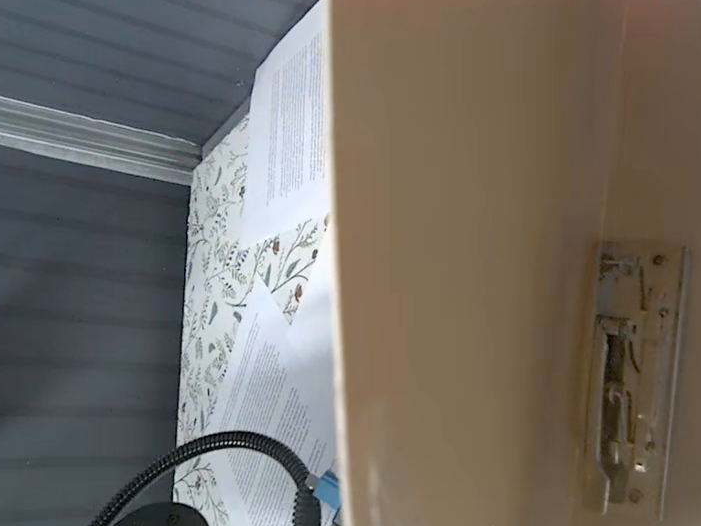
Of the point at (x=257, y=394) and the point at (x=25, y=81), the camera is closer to the point at (x=257, y=394).
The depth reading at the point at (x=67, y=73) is 82.0 cm.
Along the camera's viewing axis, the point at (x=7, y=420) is 82.9 cm out.
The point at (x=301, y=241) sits 64.2 cm from the camera.
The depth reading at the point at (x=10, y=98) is 87.3 cm.
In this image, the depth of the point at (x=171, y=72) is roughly 82.2 cm.
